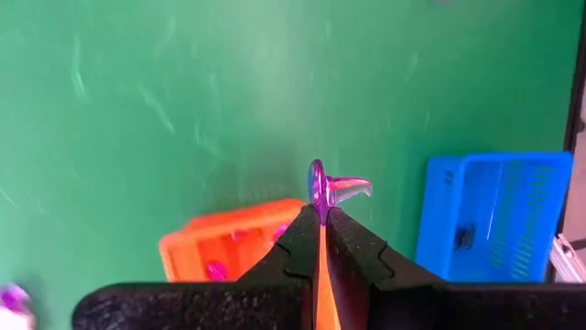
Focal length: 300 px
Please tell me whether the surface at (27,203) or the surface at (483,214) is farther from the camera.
surface at (483,214)

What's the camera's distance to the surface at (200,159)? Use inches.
9.2

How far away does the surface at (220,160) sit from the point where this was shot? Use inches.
9.4

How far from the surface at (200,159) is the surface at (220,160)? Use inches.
0.6

